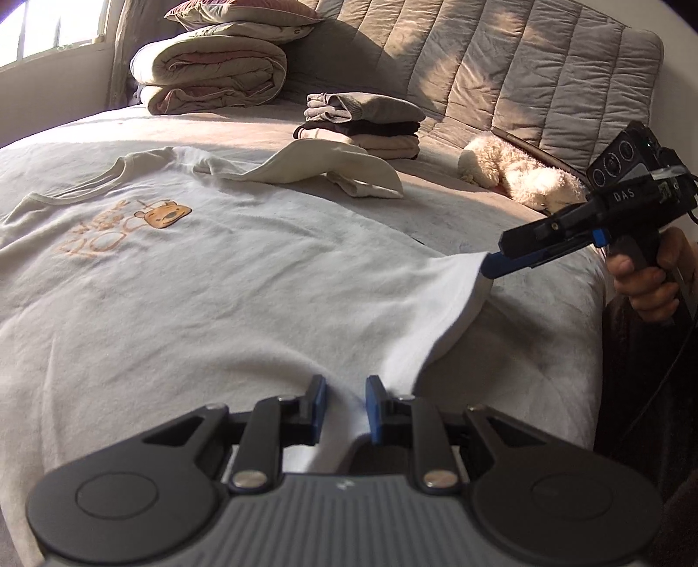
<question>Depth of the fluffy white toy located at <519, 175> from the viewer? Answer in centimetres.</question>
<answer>54.2cm.</answer>
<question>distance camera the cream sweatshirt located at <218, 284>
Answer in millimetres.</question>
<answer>209mm.</answer>
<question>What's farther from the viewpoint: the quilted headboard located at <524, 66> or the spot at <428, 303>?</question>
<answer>The quilted headboard located at <524, 66> is further away.</answer>
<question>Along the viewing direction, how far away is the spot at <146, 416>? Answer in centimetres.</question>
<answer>Its depth is about 12.6cm.</answer>
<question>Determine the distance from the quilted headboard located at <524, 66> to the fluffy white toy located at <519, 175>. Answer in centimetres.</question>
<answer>The distance is about 39.9cm.</answer>
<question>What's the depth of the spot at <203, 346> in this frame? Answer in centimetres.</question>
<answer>Approximately 16.6cm.</answer>
